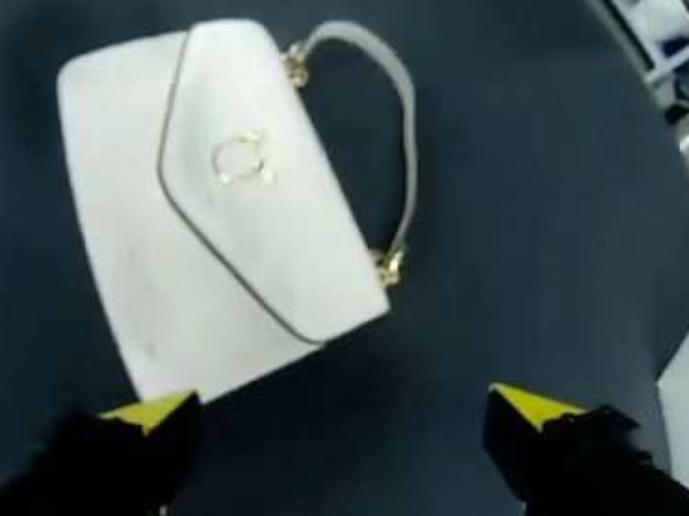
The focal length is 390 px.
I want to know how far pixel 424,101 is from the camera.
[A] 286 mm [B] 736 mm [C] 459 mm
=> A
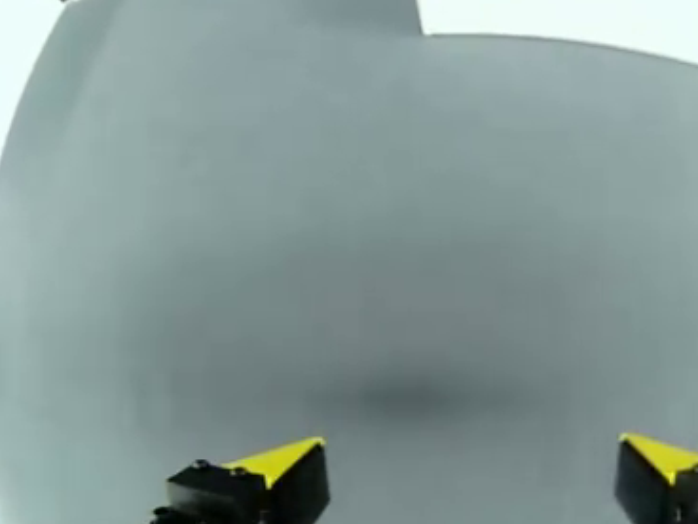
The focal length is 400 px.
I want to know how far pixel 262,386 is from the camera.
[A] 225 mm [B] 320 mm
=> A
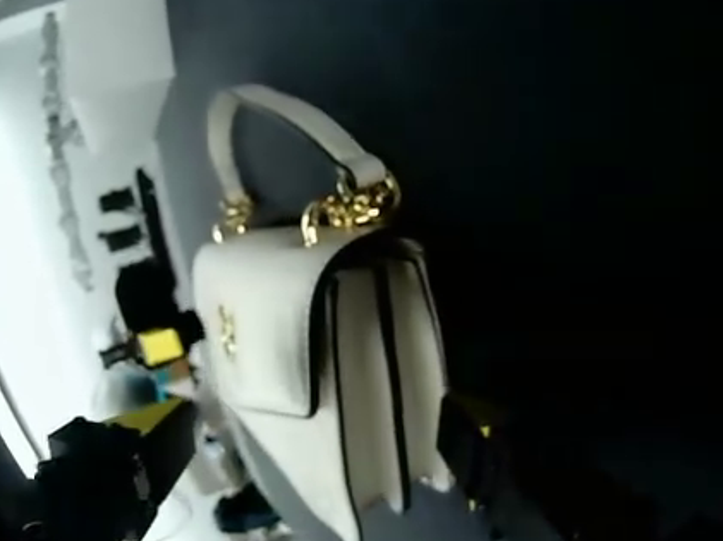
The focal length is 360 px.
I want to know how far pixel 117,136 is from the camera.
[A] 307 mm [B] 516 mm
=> B
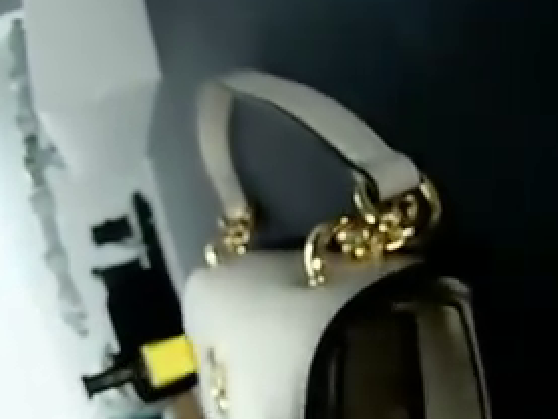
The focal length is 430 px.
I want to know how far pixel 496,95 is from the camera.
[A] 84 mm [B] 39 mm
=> A
